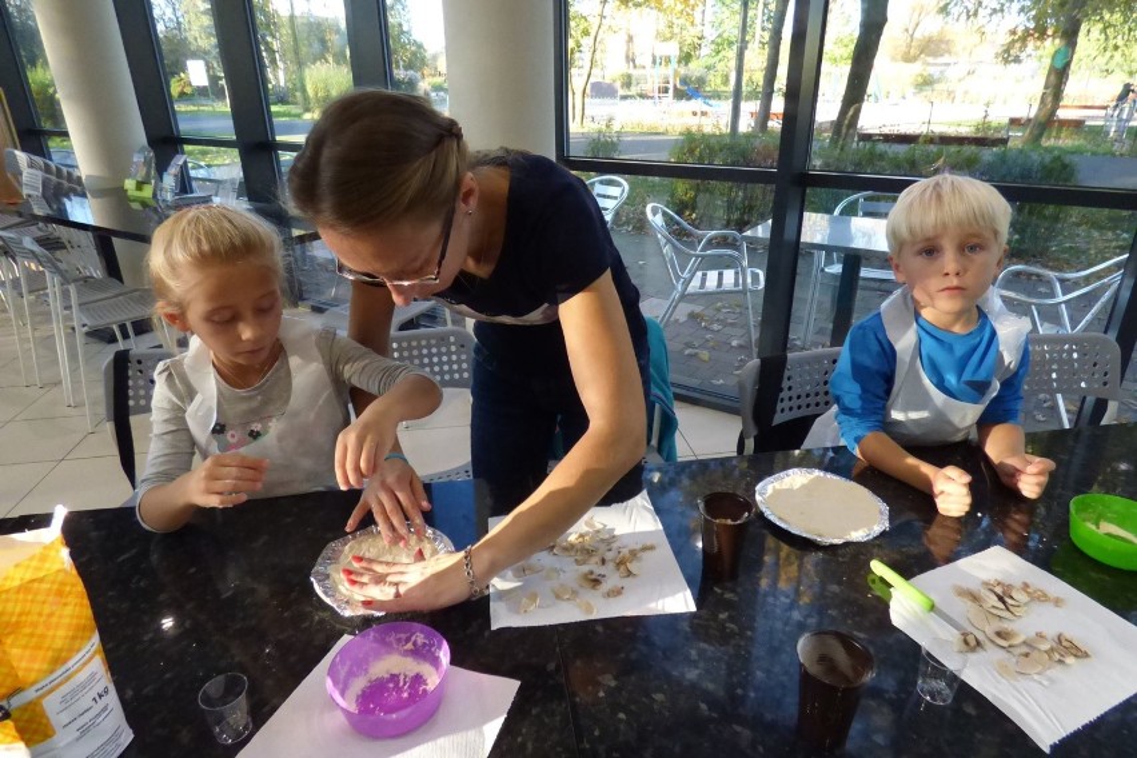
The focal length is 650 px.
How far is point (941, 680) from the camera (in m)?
0.735
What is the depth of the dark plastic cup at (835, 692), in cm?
66.2
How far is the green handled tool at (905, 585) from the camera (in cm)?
83.6
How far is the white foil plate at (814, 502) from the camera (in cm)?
101.6
